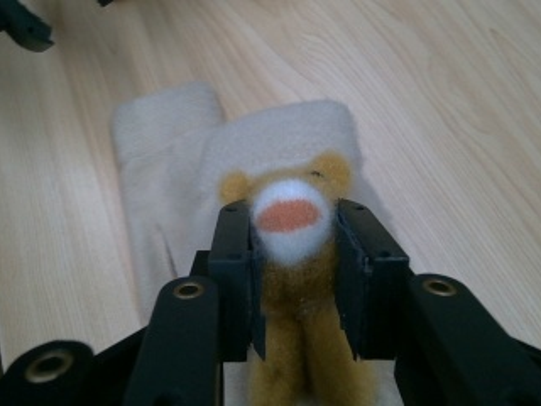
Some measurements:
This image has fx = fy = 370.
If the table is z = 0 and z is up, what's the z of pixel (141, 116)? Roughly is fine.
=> 15 mm
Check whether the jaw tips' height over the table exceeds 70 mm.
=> yes
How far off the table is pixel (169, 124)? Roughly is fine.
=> 17 mm
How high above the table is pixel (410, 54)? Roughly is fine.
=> 0 mm
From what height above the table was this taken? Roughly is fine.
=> 231 mm
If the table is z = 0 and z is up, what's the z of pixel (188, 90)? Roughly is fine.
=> 16 mm
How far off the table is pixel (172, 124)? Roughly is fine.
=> 18 mm
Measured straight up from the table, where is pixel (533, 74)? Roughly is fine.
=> 0 mm
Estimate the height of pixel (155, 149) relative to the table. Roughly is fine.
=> 16 mm
